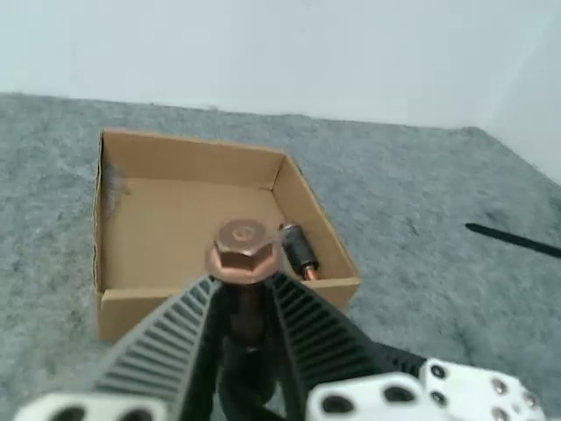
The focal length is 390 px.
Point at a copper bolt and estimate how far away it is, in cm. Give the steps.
Position in the image: (244, 251)
Endpoints: (230, 318), (254, 221)
Span in the image = √((254 - 230)² + (318 - 221)²) = 100 px
Actual span ≈ 3.0 cm
Distance from the camera = focal length × actual span / span in the image = 390 × 3.0 / 100 = 11.7 cm
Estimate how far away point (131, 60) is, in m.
0.402
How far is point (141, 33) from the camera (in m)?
0.388
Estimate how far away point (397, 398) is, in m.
0.074
